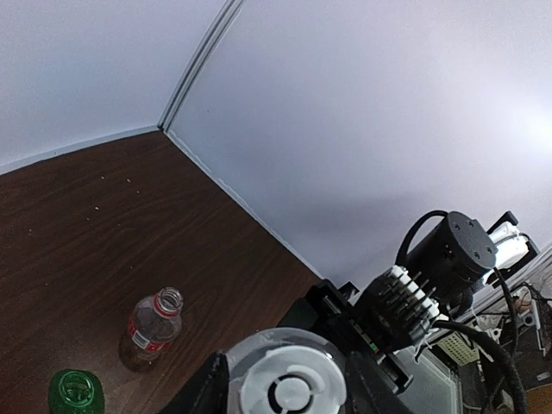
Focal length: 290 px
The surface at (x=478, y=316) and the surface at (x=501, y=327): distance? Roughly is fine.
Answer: 65 cm
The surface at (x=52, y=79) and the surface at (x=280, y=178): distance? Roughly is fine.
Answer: 57 cm
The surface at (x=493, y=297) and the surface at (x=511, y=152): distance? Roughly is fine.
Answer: 38 cm
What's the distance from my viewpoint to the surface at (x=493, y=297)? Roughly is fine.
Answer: 62 cm
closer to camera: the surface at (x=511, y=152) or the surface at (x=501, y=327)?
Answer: the surface at (x=511, y=152)
